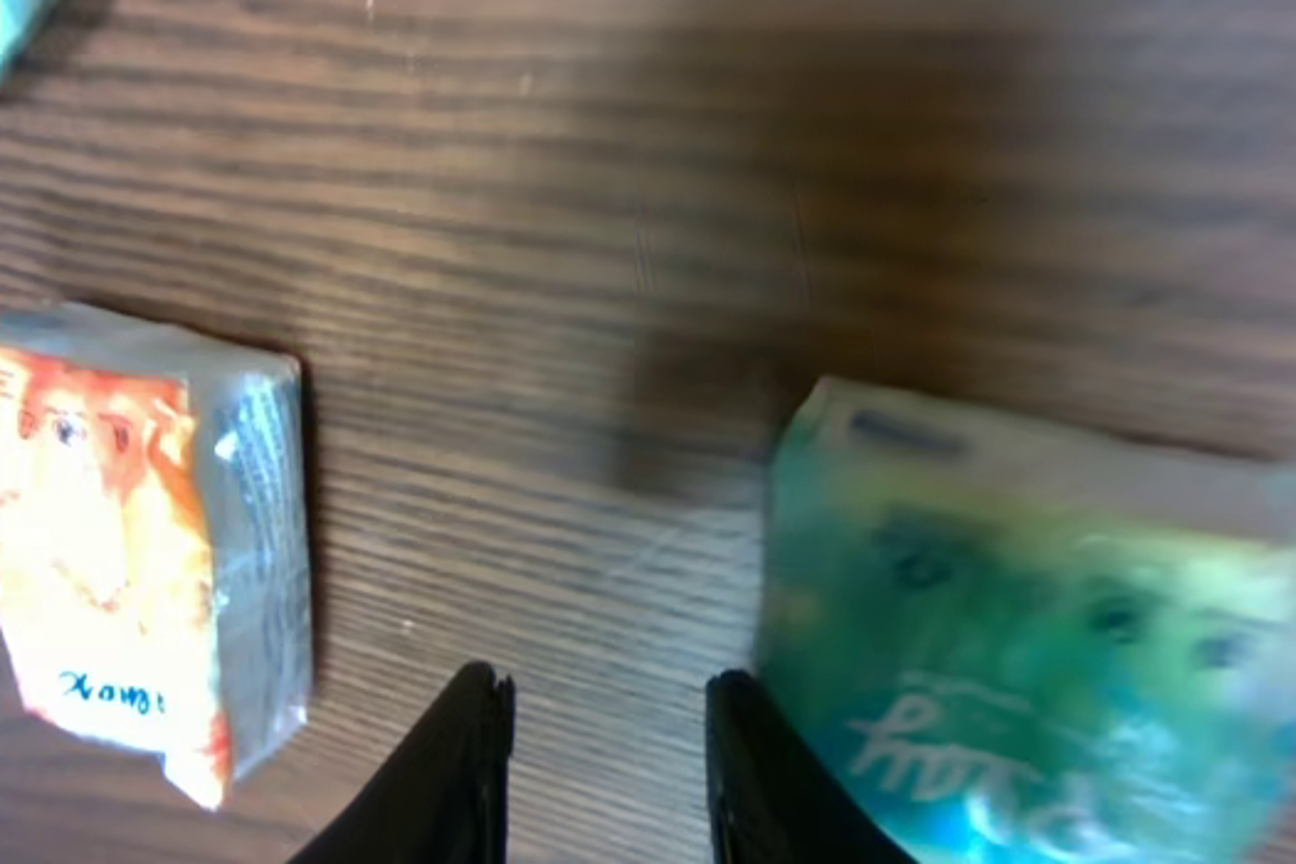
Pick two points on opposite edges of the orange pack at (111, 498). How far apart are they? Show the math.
True span ≈ 7.5 cm
Edges: (102, 312), (124, 746)
Span in pixels = √((124 - 102)² + (746 - 312)²) = 435 px
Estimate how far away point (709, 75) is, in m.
0.092
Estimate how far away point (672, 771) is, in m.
0.132
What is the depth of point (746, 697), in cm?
8.4
